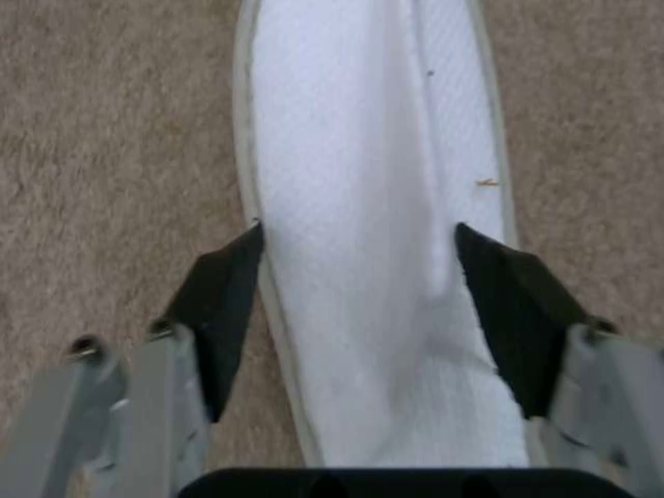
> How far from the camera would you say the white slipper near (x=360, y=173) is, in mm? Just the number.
138
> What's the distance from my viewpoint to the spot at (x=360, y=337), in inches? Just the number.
5.2
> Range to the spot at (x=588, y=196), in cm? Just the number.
15.3
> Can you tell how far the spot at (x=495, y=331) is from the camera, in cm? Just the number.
9.7
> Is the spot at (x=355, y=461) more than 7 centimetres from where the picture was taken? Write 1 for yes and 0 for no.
1
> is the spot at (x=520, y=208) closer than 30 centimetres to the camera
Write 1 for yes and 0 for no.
1
